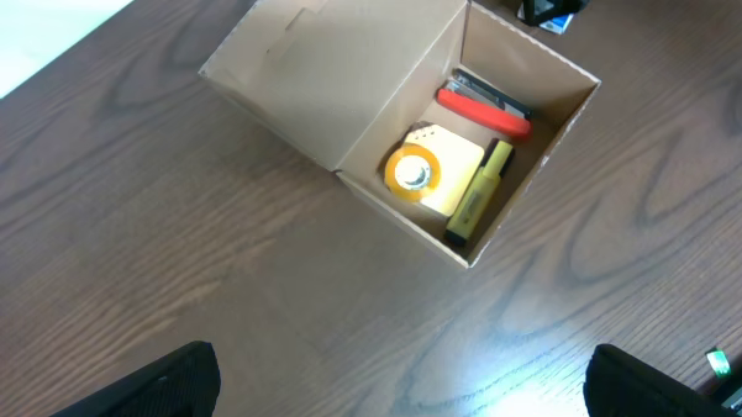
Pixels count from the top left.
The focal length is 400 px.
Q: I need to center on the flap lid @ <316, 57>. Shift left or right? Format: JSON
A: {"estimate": "left"}
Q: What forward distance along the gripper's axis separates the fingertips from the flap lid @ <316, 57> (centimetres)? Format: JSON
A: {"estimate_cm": 31.3}
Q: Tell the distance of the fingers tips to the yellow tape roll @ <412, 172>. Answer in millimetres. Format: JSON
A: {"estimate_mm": 318}
